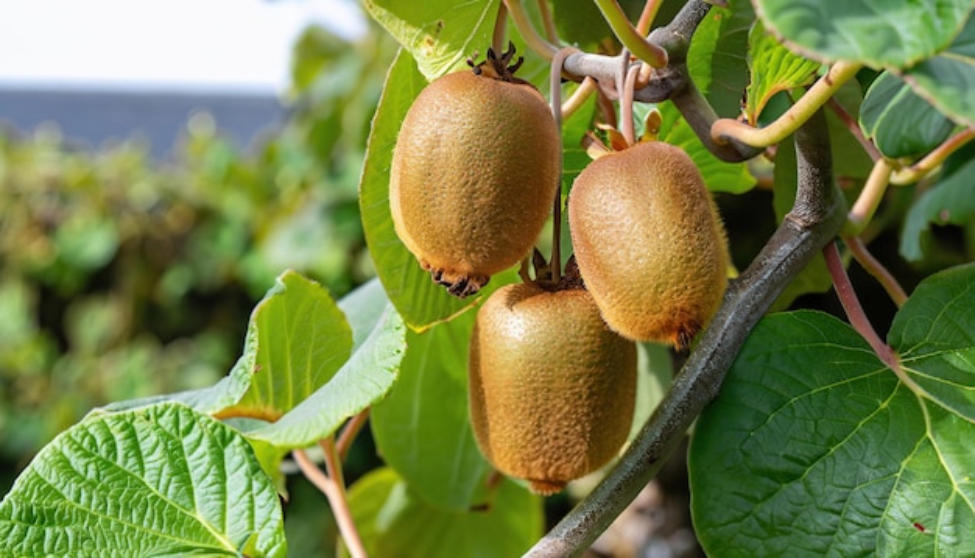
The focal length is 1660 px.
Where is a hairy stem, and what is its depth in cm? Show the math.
Location: (790, 116)
Edge pixels: (715, 142), (862, 66)
Span in pixels = √((862 - 715)² + (142 - 66)²) = 165 px
Physical span ≈ 4.7 cm
Distance = focal length · physical span / span in pixels = 1660 · 4.7 / 165 = 47.3 cm
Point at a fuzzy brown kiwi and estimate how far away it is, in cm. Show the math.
Location: (474, 175)
Edge pixels: (452, 293), (505, 53)
Span in pixels = √((505 - 452)² + (293 - 53)²) = 246 px
Physical span ≈ 7.2 cm
Distance = focal length · physical span / span in pixels = 1660 · 7.2 / 246 = 48.6 cm
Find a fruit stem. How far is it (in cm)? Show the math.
Location: (558, 190)
Edge pixels: (555, 281), (561, 50)
Span in pixels = √((561 - 555)² + (281 - 50)²) = 231 px
Physical span ≈ 7.1 cm
Distance = focal length · physical span / span in pixels = 1660 · 7.1 / 231 = 51.0 cm
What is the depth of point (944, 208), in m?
0.737
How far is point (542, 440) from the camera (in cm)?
51.7
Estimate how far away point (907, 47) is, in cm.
40.4
